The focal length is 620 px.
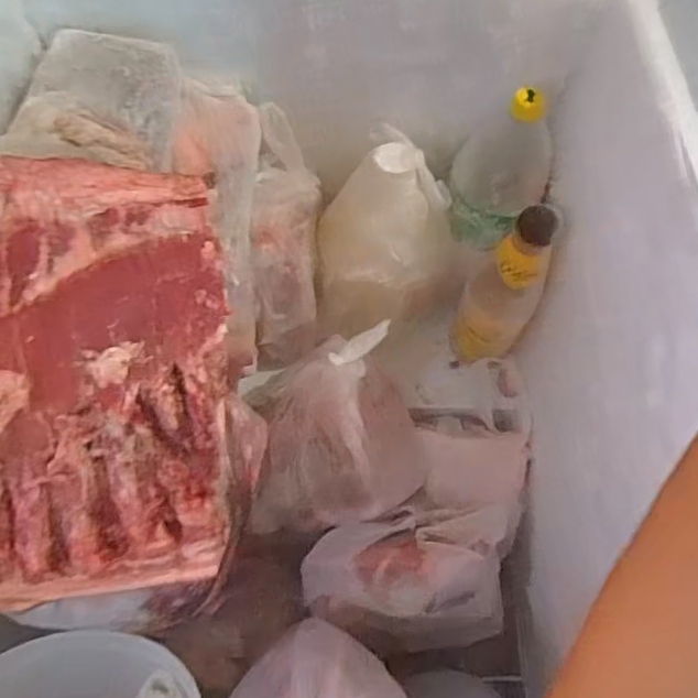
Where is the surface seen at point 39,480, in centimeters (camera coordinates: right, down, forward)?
(-20.2, 8.6, 40.7)

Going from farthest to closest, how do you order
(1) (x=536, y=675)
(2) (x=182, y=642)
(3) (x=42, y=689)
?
1. (1) (x=536, y=675)
2. (2) (x=182, y=642)
3. (3) (x=42, y=689)

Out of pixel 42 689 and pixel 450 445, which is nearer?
pixel 42 689

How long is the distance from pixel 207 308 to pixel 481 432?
1.412ft

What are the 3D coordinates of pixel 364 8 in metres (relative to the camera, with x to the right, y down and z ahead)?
(0.014, -0.300, 0.548)

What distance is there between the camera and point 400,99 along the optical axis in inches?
24.61

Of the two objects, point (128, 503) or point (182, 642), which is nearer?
point (128, 503)

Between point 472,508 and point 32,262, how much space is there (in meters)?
0.518

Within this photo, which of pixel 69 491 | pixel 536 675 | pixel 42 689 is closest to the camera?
pixel 69 491

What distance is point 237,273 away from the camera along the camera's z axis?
21.49 inches

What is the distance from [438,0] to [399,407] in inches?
16.80

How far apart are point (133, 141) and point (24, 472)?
0.899 ft

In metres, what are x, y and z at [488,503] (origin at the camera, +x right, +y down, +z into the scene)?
(0.159, 0.177, 0.714)

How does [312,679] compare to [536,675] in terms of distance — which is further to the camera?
[536,675]

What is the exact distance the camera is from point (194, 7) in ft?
1.789

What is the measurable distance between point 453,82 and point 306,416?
360 mm

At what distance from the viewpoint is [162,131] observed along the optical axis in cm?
53.4

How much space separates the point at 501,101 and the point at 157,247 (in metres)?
0.379

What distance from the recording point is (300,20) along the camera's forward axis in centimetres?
55.8

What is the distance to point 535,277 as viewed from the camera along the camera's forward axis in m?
0.646

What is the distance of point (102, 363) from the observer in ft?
1.389

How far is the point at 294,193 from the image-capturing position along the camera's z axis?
2.246ft

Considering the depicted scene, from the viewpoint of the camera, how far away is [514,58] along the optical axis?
58.1 centimetres
